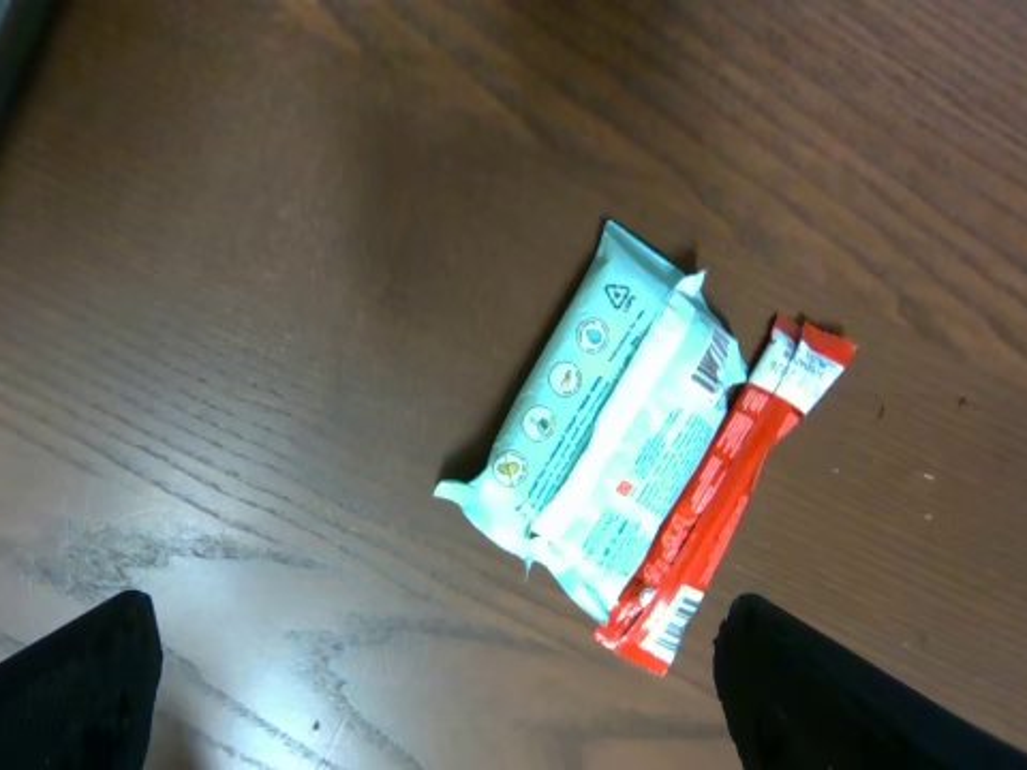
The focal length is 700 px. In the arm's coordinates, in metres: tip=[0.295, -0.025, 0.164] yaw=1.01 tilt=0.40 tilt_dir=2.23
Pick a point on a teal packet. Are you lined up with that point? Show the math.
Teal packet: pixel (621, 405)
Going straight down, the gripper lands at: (363, 435)
Error right in the picture ≈ 0.093 m
Error up in the picture ≈ 0.014 m
Picture right, in the arm's axes = (cos(yaw), sin(yaw)) = (cos(1.01), sin(1.01)) = (0.532, 0.847)
Picture up, in the arm's axes = (-sin(yaw), cos(yaw)) = (-0.847, 0.532)
Move = error right · picture right + error up · picture up = 0.093 · (0.532, 0.847) + 0.014 · (-0.847, 0.532) = (0.038, 0.086) m
New position = tip + move = (0.295, -0.025) + (0.038, 0.086) = (0.333, 0.061) m
Distance to move = √(0.038² + 0.086²) = 0.094 m
Lined up (within 0.02 m)? 0.094 ≥ 0.02, so no
